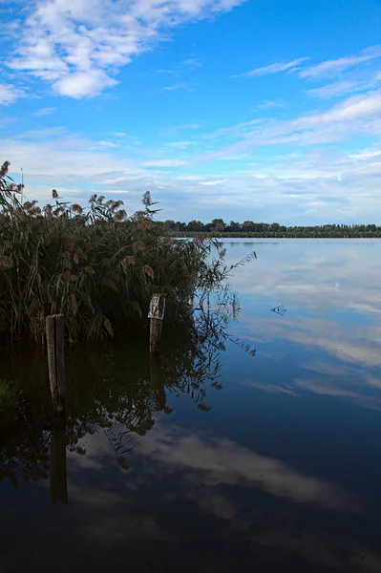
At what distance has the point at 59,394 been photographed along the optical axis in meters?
6.02

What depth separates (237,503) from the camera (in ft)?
13.9

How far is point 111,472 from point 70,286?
4633 mm

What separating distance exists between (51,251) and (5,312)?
56.6 inches

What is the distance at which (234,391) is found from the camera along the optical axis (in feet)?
24.1

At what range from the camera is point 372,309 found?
47.7 feet

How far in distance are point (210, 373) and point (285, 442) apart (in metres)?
3.02

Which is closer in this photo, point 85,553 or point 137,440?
point 85,553

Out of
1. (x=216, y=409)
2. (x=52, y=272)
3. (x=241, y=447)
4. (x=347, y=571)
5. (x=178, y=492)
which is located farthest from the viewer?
(x=52, y=272)

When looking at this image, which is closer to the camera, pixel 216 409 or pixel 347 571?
pixel 347 571

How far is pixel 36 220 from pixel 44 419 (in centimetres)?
478

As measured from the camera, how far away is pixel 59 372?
5910mm

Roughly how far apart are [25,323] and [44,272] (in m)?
1.18

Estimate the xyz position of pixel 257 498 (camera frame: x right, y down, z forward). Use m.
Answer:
(0.61, 1.92, 4.33)

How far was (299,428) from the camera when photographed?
5.84 meters

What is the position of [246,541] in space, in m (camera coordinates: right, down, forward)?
(0.44, 1.99, 3.72)

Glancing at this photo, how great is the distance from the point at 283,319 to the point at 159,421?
7.65 m

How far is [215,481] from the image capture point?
15.2 feet

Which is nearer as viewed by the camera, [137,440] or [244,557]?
[244,557]

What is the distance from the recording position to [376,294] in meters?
17.8

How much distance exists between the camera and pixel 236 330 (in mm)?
11883

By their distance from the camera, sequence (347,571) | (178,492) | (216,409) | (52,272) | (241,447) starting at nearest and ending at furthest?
(347,571) < (178,492) < (241,447) < (216,409) < (52,272)

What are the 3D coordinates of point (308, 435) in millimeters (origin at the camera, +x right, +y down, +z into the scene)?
(1391, 1756, 5613)
